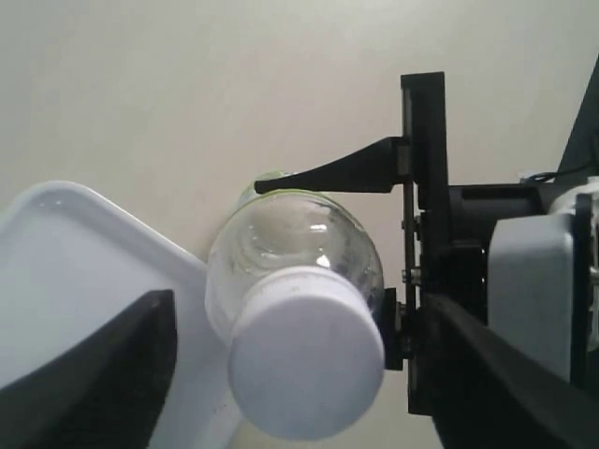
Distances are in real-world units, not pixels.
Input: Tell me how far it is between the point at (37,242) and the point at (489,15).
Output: approximately 0.454 metres
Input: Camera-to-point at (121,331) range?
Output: approximately 0.092 metres
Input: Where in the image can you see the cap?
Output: (307,354)
